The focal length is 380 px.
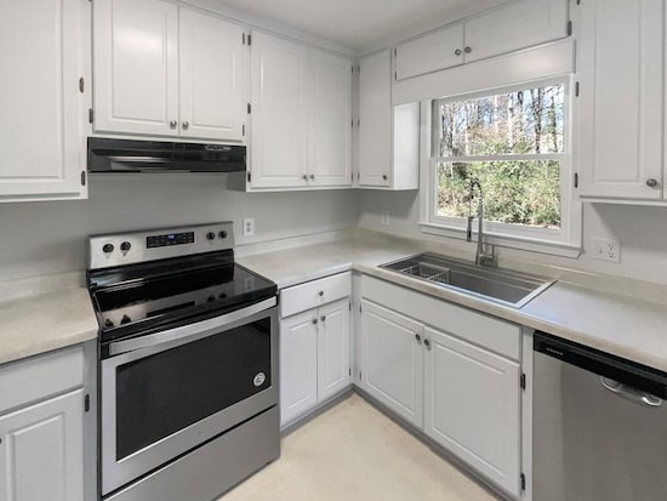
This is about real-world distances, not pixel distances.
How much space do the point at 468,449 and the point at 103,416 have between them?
1580 millimetres

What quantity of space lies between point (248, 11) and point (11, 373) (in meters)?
2.00

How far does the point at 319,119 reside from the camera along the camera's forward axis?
2.57 m

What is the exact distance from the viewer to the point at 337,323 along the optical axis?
7.71ft

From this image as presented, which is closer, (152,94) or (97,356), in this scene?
(97,356)

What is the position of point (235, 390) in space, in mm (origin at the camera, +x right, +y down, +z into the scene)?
(-457, 658, 1798)

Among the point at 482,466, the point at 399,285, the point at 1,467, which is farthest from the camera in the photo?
the point at 399,285

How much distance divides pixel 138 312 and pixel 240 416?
0.69 m

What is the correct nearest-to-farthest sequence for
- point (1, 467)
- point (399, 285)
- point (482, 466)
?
1. point (1, 467)
2. point (482, 466)
3. point (399, 285)

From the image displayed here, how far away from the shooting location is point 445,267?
2.37 metres

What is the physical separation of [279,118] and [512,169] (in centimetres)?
143

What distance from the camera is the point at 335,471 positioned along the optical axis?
6.33 feet

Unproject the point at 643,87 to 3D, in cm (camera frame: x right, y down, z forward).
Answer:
(117, -61, 142)

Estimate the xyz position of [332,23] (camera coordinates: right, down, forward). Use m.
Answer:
(0.00, -1.34, 2.32)

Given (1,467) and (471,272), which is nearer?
(1,467)

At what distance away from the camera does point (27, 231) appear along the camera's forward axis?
1796 millimetres

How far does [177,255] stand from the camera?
216 cm

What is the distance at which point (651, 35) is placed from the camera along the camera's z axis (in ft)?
4.56

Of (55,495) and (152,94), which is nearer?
(55,495)

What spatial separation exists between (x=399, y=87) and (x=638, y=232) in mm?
1571

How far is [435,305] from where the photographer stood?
74.4 inches

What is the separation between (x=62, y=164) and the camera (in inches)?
63.4

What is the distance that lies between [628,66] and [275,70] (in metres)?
1.73
